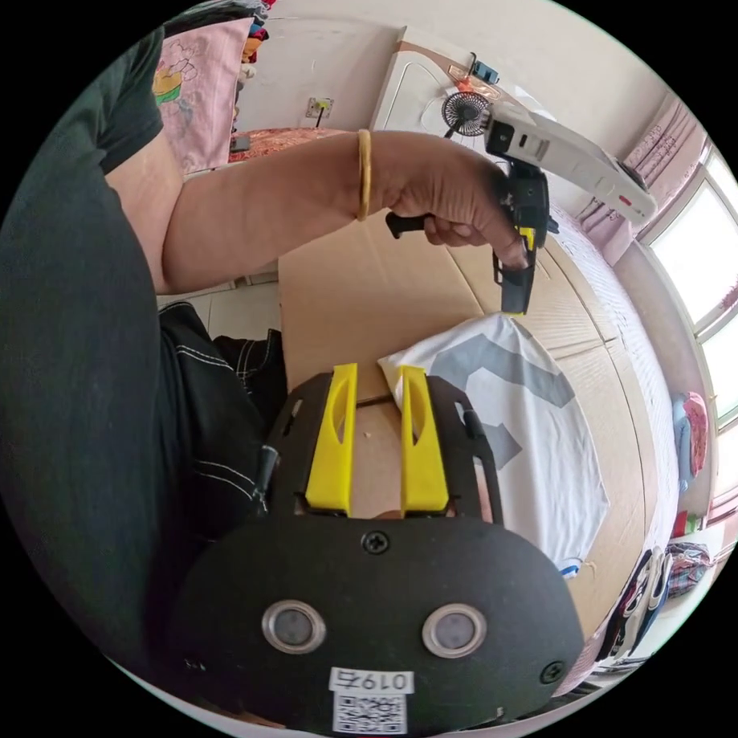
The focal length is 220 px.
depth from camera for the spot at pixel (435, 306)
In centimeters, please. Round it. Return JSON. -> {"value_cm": 35}
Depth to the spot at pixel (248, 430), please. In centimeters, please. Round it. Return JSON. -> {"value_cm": 22}
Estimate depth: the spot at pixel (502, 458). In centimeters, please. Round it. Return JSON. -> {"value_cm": 24}
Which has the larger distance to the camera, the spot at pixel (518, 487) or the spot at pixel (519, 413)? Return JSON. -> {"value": "spot at pixel (519, 413)"}
